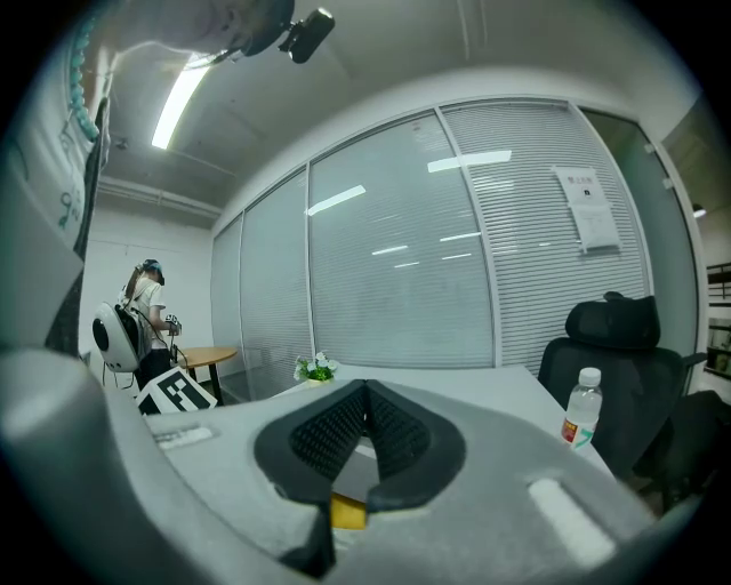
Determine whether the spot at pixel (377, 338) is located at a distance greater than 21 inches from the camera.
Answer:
yes
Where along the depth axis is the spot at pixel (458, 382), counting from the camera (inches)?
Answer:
24.7 inches
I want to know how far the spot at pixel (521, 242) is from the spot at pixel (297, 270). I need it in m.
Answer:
1.457 metres
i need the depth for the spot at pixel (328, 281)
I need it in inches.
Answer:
45.6 inches
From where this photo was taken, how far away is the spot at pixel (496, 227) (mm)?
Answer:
731 millimetres
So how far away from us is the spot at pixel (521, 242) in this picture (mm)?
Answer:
677 millimetres
